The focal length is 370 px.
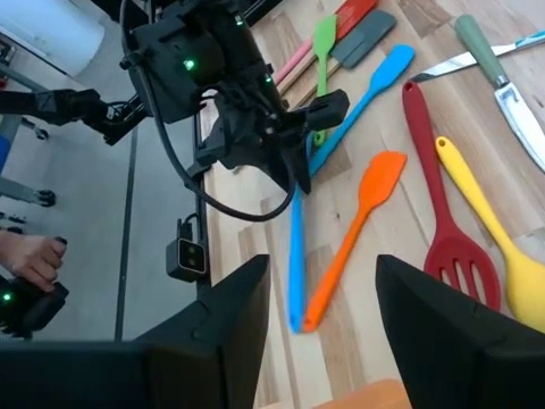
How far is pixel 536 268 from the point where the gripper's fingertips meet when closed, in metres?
0.245

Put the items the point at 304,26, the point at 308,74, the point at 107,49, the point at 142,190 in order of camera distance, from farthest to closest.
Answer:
the point at 107,49
the point at 142,190
the point at 304,26
the point at 308,74

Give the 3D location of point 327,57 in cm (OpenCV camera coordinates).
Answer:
(7.6, -20.2, 50.2)

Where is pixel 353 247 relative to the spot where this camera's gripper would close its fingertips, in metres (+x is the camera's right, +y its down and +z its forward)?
(0.069, 0.025, 0.269)

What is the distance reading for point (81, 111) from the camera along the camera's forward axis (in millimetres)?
781

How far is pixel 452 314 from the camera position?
0.067 meters

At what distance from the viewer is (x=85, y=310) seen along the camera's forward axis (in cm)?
234.4

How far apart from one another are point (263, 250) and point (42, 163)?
421.7 cm

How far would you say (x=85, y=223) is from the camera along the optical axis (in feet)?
9.219

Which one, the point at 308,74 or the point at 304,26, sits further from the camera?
the point at 304,26

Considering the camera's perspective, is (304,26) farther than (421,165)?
Yes

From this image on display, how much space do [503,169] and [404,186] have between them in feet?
0.291

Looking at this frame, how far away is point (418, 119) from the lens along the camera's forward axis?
370 mm

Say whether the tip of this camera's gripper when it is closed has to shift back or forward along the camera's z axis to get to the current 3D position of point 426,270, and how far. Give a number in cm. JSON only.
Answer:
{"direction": "forward", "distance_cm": 20.0}

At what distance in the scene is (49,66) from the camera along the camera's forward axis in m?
4.336

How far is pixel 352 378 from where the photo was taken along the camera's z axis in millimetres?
326

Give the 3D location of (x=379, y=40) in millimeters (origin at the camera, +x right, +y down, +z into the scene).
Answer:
(138, -210, 463)

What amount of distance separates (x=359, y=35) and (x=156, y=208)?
2018 mm

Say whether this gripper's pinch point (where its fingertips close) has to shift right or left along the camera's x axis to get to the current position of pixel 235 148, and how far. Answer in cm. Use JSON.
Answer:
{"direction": "left", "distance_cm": 5.1}

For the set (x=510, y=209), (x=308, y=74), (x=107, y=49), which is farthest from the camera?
(x=107, y=49)

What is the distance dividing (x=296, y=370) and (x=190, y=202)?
1.059ft

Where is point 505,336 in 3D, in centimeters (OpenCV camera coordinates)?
(3.9, 2.2, 5.9)

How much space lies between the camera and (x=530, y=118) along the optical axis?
0.313 meters

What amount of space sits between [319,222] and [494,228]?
0.179 metres

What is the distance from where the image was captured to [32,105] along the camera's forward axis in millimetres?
736

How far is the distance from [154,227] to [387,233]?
2040 mm
